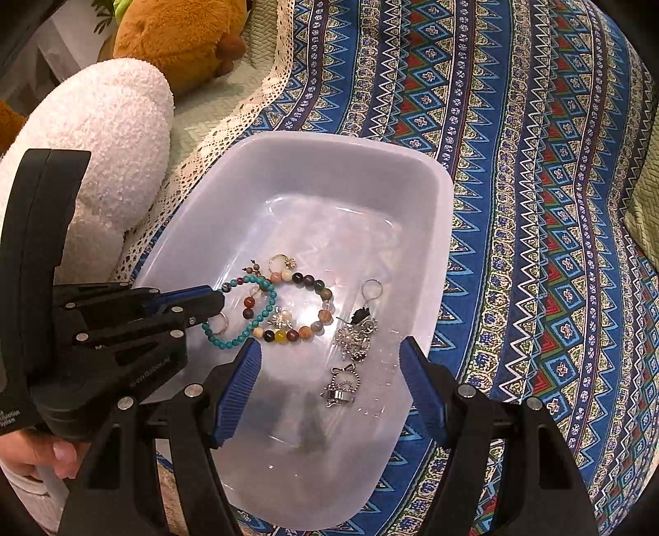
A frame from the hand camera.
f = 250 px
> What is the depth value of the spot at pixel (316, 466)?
Approx. 15.7 cm
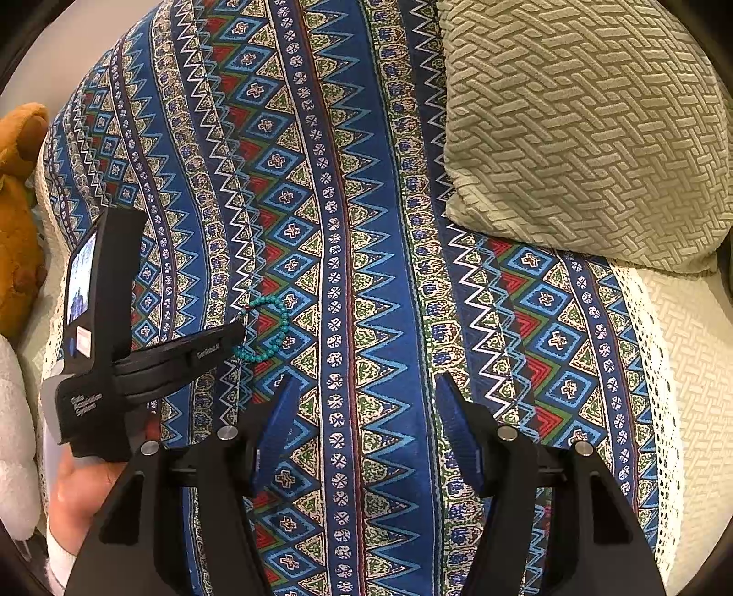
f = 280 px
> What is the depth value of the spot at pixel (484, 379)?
Approx. 17.7 cm
